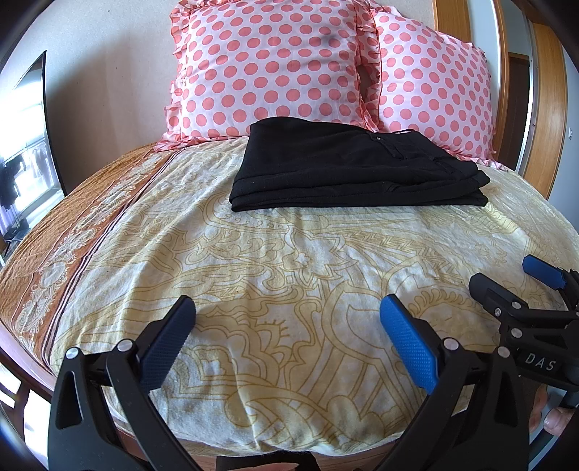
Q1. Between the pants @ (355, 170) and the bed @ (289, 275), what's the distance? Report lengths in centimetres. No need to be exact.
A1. 13 cm

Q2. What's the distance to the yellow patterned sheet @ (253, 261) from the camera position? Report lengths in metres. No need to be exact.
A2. 0.14 m

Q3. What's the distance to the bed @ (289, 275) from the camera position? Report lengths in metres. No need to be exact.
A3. 0.13 m

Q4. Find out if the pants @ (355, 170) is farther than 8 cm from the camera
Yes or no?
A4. yes

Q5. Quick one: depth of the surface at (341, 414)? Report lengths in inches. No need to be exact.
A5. 3 in

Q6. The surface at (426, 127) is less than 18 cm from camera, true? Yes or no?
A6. no

